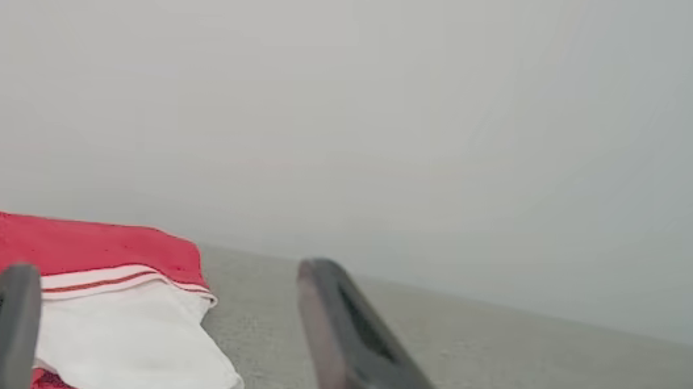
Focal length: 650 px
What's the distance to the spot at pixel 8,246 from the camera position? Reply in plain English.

The spot at pixel 8,246 has a depth from the camera of 34.5 centimeters.

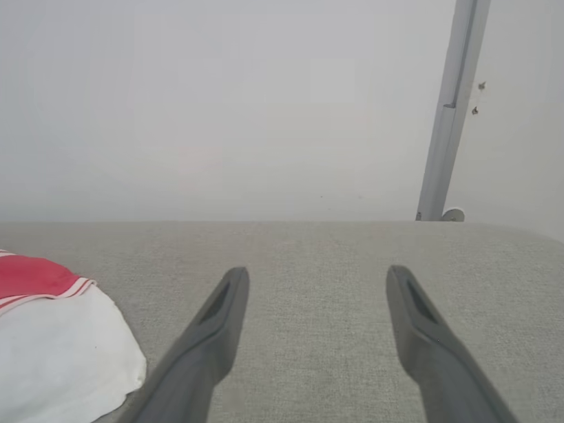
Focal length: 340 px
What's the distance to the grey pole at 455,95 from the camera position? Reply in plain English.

The grey pole at 455,95 has a depth from the camera of 50.1 centimeters.

